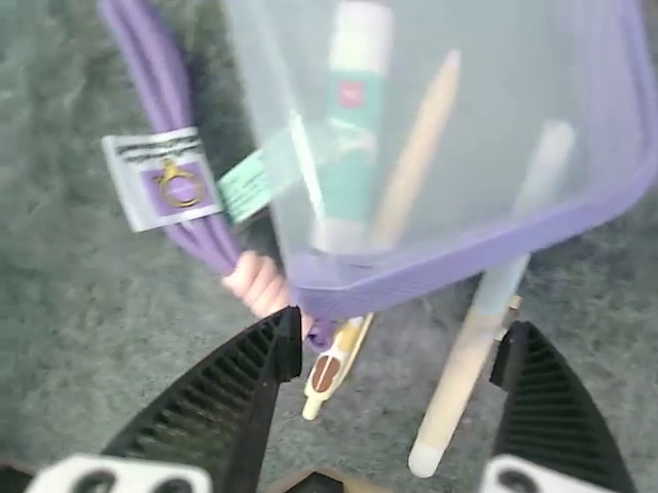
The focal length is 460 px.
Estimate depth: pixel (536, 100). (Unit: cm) 16.9 centimeters
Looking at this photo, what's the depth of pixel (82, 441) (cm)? 19.2 centimeters
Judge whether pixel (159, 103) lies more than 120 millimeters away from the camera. yep
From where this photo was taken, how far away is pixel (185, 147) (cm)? 15.7 centimeters
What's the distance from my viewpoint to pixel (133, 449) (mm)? 80 millimeters
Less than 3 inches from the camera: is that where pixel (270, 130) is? nope
